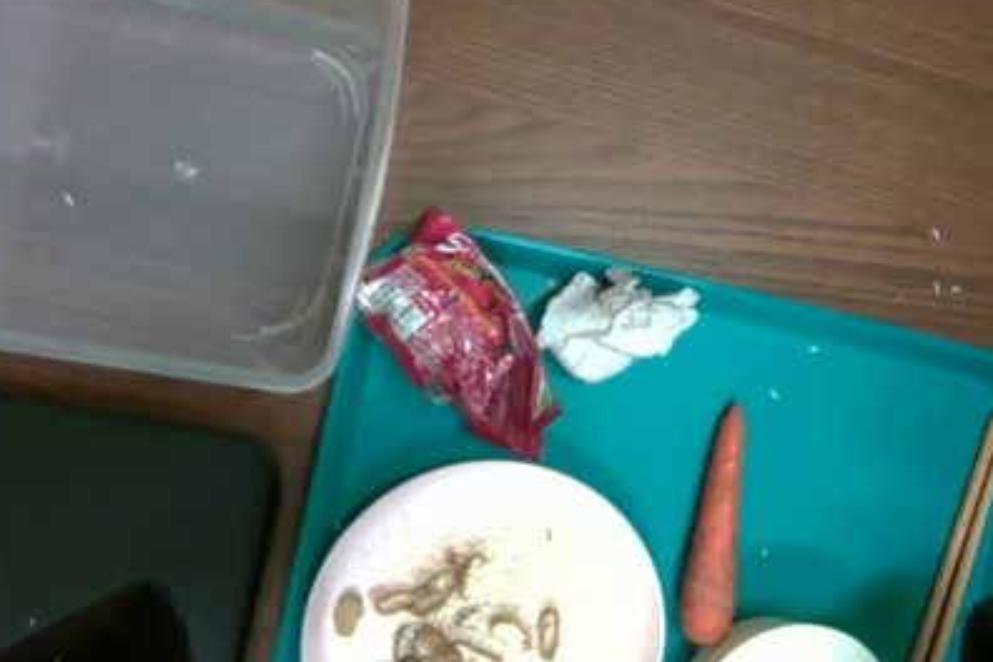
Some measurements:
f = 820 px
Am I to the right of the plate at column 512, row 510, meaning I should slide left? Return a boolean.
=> true
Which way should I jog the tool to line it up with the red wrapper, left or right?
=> left
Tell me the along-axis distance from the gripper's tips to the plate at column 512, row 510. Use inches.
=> 10.8
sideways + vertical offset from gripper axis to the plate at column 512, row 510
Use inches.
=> left by 1.3, down by 7.8
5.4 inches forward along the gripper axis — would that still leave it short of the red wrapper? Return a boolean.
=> true
